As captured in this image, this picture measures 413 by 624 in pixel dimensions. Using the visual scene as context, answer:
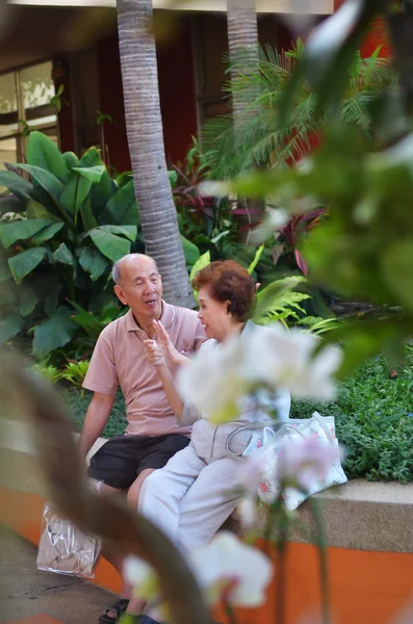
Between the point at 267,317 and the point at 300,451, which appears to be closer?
the point at 300,451

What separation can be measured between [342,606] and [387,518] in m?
0.36

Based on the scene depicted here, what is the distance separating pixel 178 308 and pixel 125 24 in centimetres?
319

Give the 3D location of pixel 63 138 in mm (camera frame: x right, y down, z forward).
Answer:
(-2306, -2803, 15445)

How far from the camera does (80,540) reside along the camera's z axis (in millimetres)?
4090

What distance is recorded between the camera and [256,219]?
798 centimetres

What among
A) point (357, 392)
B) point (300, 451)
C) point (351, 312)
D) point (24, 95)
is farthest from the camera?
point (24, 95)

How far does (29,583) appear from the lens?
4.40 metres

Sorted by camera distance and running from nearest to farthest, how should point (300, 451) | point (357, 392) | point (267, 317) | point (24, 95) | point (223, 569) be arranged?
1. point (223, 569)
2. point (300, 451)
3. point (357, 392)
4. point (267, 317)
5. point (24, 95)

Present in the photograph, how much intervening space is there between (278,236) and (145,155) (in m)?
1.28

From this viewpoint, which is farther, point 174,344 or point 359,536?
point 174,344

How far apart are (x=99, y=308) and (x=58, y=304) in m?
0.34

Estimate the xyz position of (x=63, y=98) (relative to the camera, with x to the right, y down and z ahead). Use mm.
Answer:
(-2299, -3449, 15398)

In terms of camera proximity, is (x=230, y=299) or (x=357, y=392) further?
(x=357, y=392)

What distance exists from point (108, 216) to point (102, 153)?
682cm

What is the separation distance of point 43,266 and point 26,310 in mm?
742

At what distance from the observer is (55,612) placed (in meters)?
4.21

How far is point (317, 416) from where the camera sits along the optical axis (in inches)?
138

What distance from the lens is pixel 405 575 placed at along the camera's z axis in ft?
11.0

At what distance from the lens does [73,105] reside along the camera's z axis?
15.2m

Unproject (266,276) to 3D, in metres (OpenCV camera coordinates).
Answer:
(0.46, -0.27, 7.28)

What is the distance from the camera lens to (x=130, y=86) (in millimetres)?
7066

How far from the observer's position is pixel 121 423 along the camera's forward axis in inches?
221
